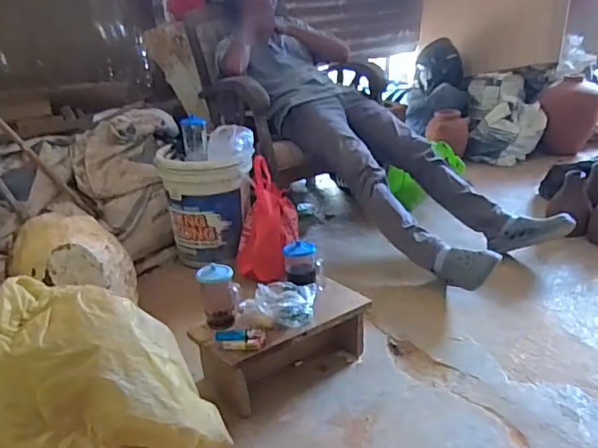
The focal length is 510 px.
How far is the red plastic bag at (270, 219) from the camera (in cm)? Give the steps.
Opposite edges: (261, 155), (239, 277)
Physical size ~ 39.7 cm
Size in pixels = sqrt((261 - 239)**2 + (277 - 155)**2) = 124 px
Depth = focal length * physical size / size in pixels = 510 * 39.7 / 124 = 163.3 cm
